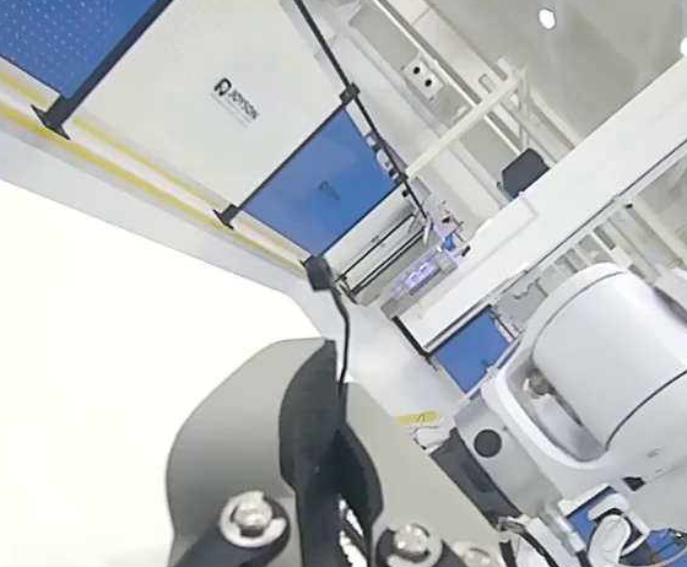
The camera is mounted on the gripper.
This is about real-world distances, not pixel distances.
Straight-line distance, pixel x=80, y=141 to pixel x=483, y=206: 4.29 m.
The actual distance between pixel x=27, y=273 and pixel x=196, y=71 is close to 2.66 m.
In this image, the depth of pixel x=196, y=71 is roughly 2.83 m.
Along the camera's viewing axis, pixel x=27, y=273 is 0.39 m out.
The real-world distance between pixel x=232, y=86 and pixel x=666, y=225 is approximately 4.80 m.
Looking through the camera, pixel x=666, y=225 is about 6.00 m away.
